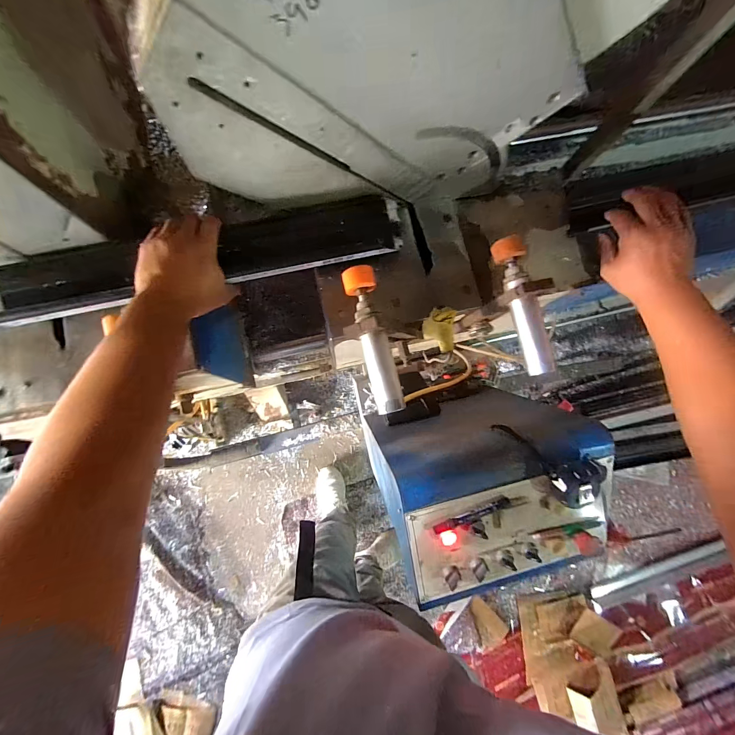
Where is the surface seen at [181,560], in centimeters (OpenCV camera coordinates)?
(-71.5, 74.2, 131.7)

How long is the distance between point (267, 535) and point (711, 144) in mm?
2187

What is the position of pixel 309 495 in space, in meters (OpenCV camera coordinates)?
(-0.237, 0.519, 1.390)

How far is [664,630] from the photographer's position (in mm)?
1441

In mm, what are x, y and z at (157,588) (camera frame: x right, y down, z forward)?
(-797, 842, 1305)

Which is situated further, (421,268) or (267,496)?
(267,496)

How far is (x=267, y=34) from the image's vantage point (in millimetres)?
260

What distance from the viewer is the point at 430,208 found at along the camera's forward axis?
0.54m

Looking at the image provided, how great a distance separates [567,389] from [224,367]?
1.46 meters

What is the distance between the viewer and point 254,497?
1388mm

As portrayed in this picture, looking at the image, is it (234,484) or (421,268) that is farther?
(234,484)

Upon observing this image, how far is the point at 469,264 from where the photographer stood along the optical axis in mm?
524

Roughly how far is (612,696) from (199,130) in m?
2.08

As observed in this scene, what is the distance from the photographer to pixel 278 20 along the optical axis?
0.25 metres

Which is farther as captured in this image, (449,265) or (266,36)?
(449,265)

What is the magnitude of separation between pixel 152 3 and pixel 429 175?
341mm

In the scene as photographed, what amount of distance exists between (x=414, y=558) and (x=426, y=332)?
0.37m

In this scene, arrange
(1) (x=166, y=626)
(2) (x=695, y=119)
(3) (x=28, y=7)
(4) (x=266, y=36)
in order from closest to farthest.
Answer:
(4) (x=266, y=36) → (3) (x=28, y=7) → (2) (x=695, y=119) → (1) (x=166, y=626)

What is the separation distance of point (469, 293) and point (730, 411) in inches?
12.38

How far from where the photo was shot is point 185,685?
1272mm

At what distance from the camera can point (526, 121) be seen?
419 millimetres

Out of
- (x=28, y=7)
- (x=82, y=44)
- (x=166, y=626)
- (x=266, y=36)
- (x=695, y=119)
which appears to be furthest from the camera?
(x=166, y=626)

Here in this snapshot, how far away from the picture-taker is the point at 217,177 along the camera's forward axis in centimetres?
37.9
